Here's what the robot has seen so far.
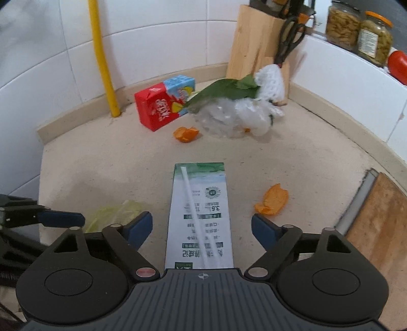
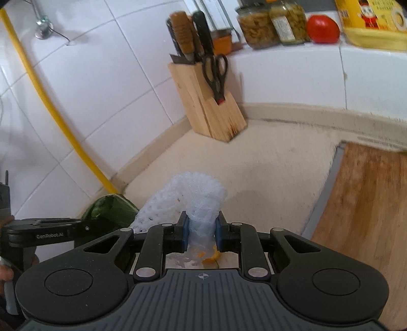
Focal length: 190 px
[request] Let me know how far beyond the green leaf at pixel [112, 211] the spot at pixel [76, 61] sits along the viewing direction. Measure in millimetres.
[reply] 108 mm
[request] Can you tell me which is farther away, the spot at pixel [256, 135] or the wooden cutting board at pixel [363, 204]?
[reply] the spot at pixel [256, 135]
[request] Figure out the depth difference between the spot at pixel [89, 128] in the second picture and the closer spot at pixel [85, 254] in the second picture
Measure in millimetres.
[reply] 346 mm
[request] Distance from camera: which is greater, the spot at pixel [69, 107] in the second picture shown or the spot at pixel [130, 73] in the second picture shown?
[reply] the spot at pixel [130, 73] in the second picture shown
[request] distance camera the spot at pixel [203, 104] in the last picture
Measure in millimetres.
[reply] 408 mm
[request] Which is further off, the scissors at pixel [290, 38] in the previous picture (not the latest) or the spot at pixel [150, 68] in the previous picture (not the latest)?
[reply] the spot at pixel [150, 68] in the previous picture (not the latest)
